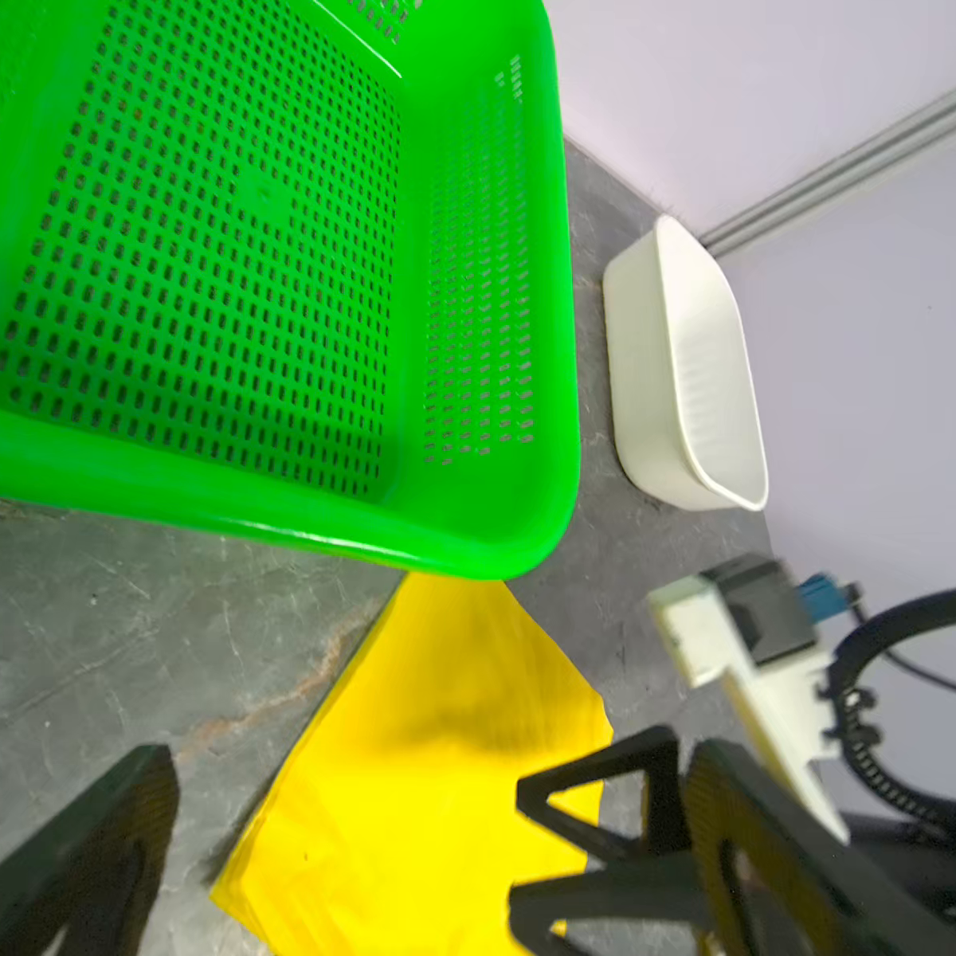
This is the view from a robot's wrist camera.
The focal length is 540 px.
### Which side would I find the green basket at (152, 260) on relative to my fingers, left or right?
left

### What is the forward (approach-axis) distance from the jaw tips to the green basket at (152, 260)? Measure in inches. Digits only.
7.3

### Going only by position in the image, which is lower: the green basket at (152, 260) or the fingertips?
the fingertips

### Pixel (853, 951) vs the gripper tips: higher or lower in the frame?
lower

